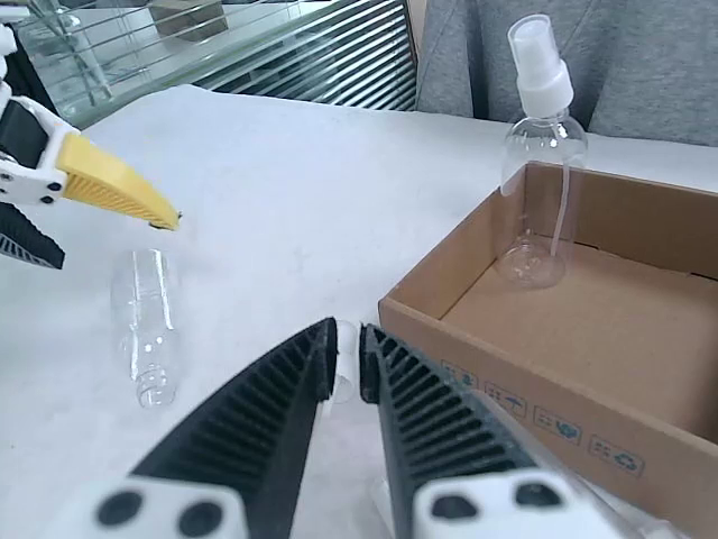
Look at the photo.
Checking: how far is the spot at pixel (192, 361) from my camera right now, in metres? No need to be exact.
Around 0.29 m.

please estimate depth for the cardboard box at (526, 371)
Use metres. No need to be exact.
Around 0.19 m.

Depth order question: does the spot at pixel (275, 48) come after the spot at pixel (678, 216) going away from the camera? Reply YES or NO.
YES.

Tell me the distance between the camera and the spot at pixel (516, 222). Use metres. No need to be exact.
Around 0.31 m.

Depth of the spot at pixel (513, 204) from the viewer, in metres? No need to be exact.
Around 0.30 m.

